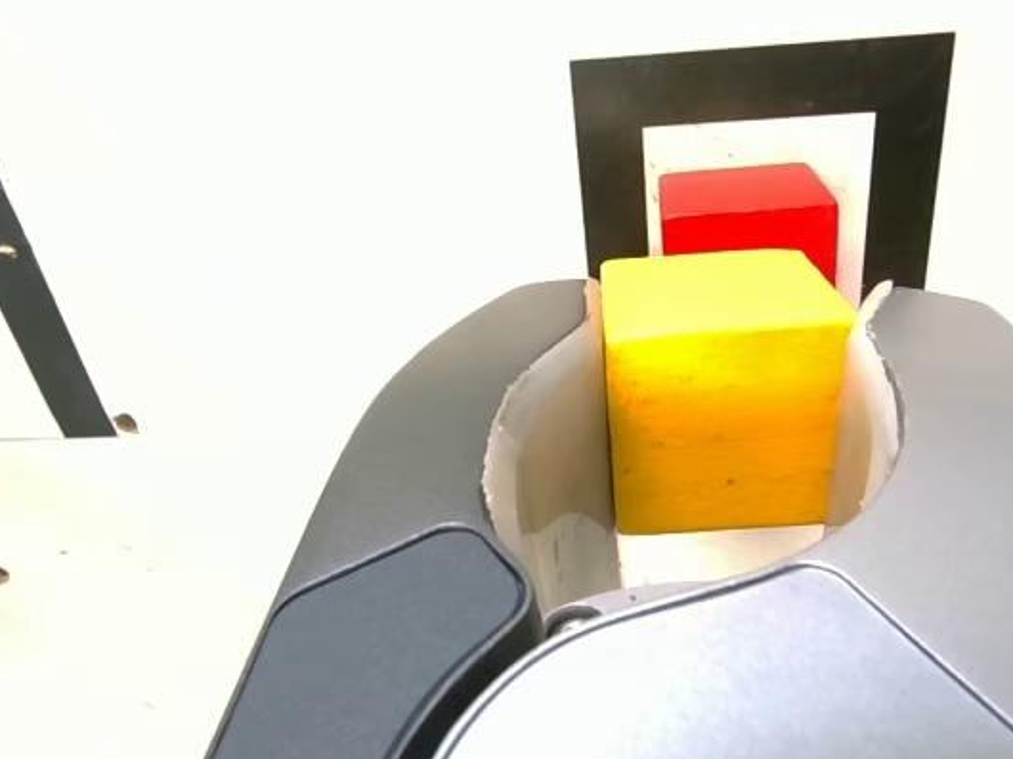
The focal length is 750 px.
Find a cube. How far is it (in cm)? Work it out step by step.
Position in the image: (778, 205)
Opposite edges: (662, 223), (838, 223)
Size in pixels = 838 − 662 = 176 px
Physical size ≈ 4.0 cm
Depth = focal length × physical size ÷ size in pixels = 750 × 4.0 ÷ 176 = 17.0 cm
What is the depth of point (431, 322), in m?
0.230
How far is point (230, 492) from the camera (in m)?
0.266
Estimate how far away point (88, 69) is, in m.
0.201
